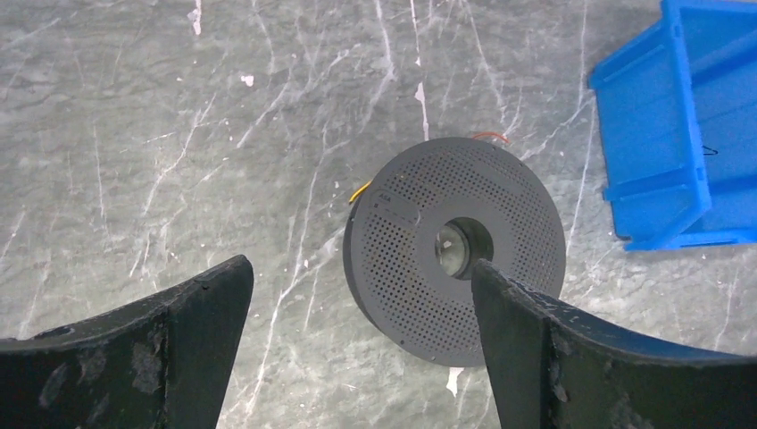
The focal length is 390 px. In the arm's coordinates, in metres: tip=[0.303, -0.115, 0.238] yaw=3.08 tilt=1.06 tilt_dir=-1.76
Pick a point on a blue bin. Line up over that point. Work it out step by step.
Blue bin: at (678, 116)
Going straight down, the gripper lands at: (321, 271)
Offset right in the image ≈ 0.313 m
Offset up in the image ≈ 0.142 m
Image right, in the arm's axes = (cos(yaw), sin(yaw)) = (cos(3.08), sin(3.08)) = (-0.998, 0.062)
Image up, in the arm's axes = (-sin(yaw), cos(yaw)) = (-0.062, -0.998)
Move = offset right × image right + offset up × image up = 0.313 × (-0.998, 0.062) + 0.142 × (-0.062, -0.998) = (-0.321, -0.122) m
Goal = tip + move = (0.303, -0.115) + (-0.321, -0.122) = (-0.018, -0.237) m
Distance to move = √((-0.321)² + (-0.122)²) = 0.343 m
Lined up before the move (within 0.02 m)? 0.343 ≥ 0.02, so no
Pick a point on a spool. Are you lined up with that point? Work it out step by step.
Spool: at (455, 246)
Going straight down, the gripper lands at: (321, 271)
Offset right in the image ≈ 0.138 m
Offset up in the image ≈ 0.028 m
Image right, in the arm's axes = (cos(yaw), sin(yaw)) = (cos(3.08), sin(3.08)) = (-0.998, 0.062)
Image up, in the arm's axes = (-sin(yaw), cos(yaw)) = (-0.062, -0.998)
Move = offset right × image right + offset up × image up = 0.138 × (-0.998, 0.062) + 0.028 × (-0.062, -0.998) = (-0.139, -0.019) m
Goal = tip + move = (0.303, -0.115) + (-0.139, -0.019) = (0.164, -0.134) m
Distance to move = √((-0.139)² + (-0.019)²) = 0.140 m
Lined up (within 0.02 m)? 0.140 ≥ 0.02, so no
